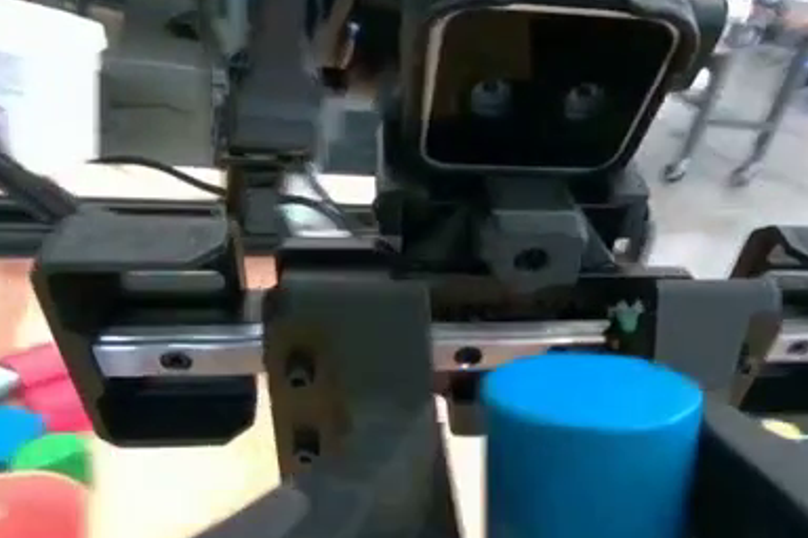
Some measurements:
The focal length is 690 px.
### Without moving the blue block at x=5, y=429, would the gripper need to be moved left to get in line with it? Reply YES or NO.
YES

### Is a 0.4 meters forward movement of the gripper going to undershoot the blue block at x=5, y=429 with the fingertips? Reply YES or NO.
NO

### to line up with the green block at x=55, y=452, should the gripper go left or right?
Left

